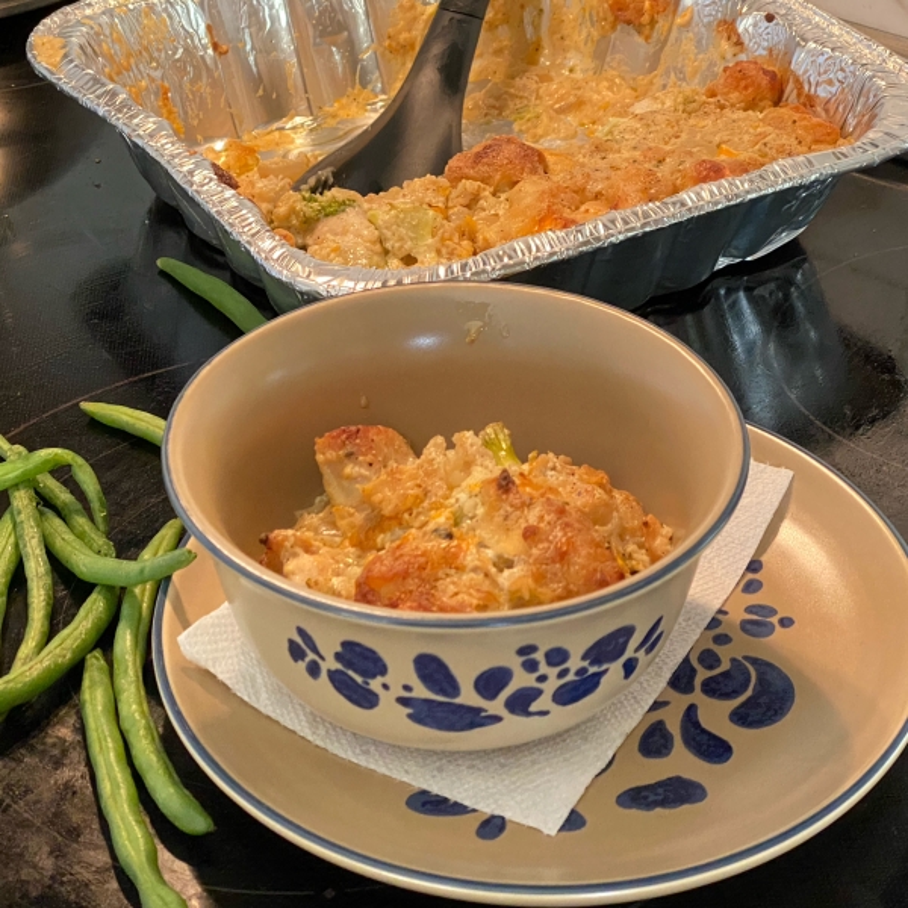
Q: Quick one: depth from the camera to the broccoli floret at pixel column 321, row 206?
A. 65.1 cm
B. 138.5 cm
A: A
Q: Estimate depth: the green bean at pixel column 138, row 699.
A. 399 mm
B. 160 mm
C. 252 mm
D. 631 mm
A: A
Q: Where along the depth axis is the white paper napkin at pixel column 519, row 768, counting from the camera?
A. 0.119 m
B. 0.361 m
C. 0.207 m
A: B
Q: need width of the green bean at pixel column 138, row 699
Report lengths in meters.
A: 0.008 m
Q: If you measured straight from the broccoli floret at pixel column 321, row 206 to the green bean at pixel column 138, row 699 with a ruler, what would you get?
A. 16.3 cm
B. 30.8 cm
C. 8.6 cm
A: B
